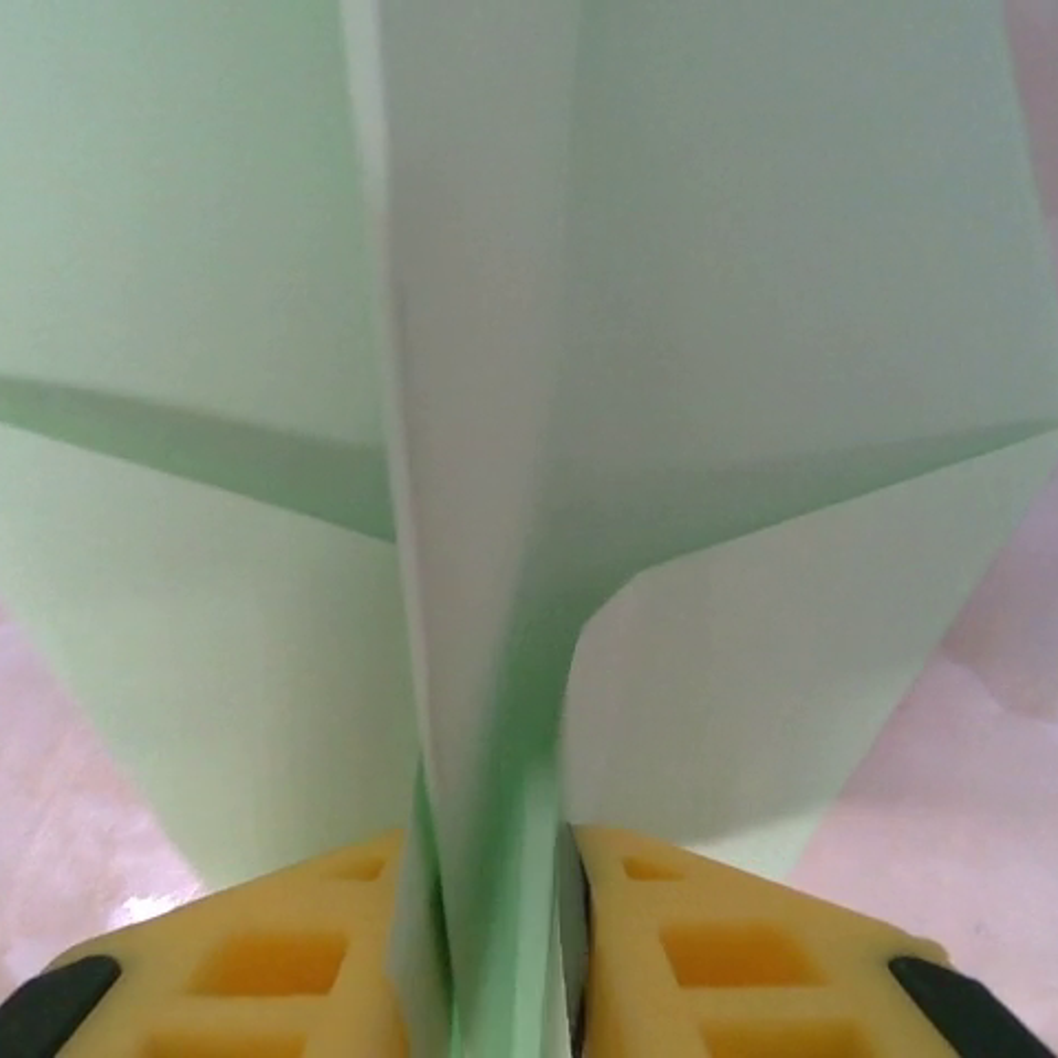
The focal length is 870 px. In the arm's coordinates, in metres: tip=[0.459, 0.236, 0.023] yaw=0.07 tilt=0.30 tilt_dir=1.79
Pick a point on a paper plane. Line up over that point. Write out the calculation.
Paper plane: at (743, 333)
Going straight down, the gripper lands at: (508, 840)
Gap right in the picture ≈ 0.026 m
Gap up in the picture ≈ 0.057 m
Picture right, in the arm's axes = (cos(yaw), sin(yaw)) = (cos(0.07), sin(0.07)) = (0.998, 0.070)
Picture up, in the arm's axes = (-sin(yaw), cos(yaw)) = (-0.070, 0.998)
Move = gap right · picture right + gap up · picture up = 0.026 · (0.998, 0.070) + 0.057 · (-0.070, 0.998) = (0.022, 0.059) m
Target = tip + move = (0.459, 0.236) + (0.022, 0.059) = (0.481, 0.295) m
Length of the move = √(0.022² + 0.059²) = 0.063 m
Lined up before moving (within 0.02 m)? 0.063 ≥ 0.02, so no
